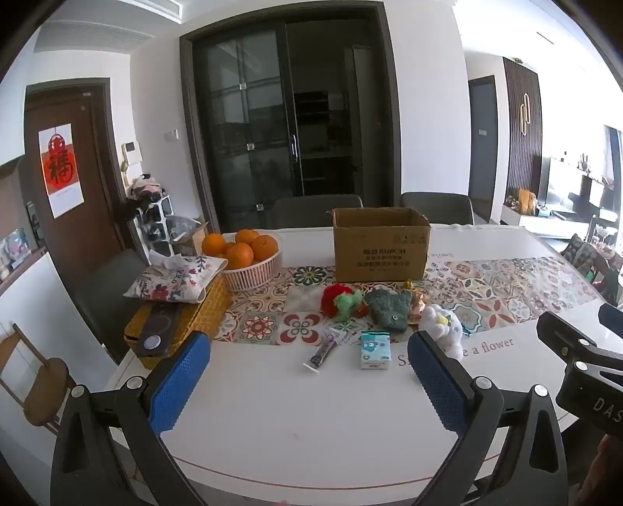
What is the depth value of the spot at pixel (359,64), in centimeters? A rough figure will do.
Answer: around 133 cm
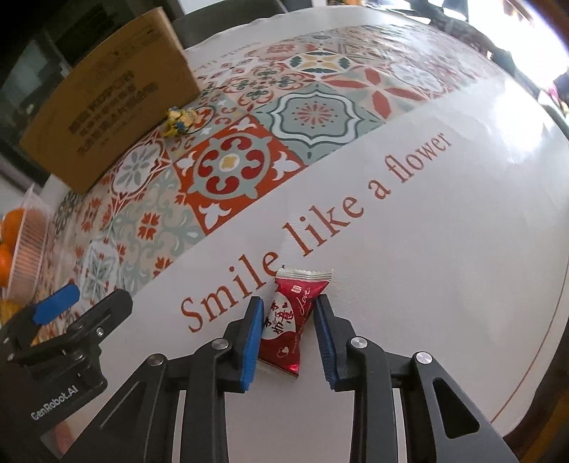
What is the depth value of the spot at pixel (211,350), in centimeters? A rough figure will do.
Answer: around 7 cm
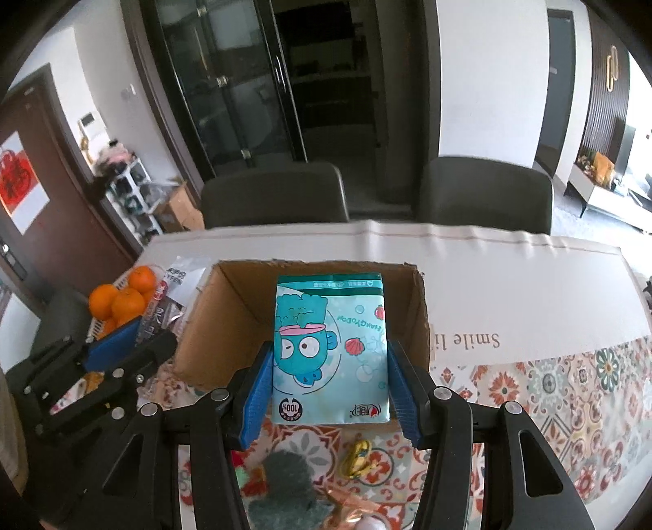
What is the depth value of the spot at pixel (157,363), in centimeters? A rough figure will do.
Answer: around 11 cm
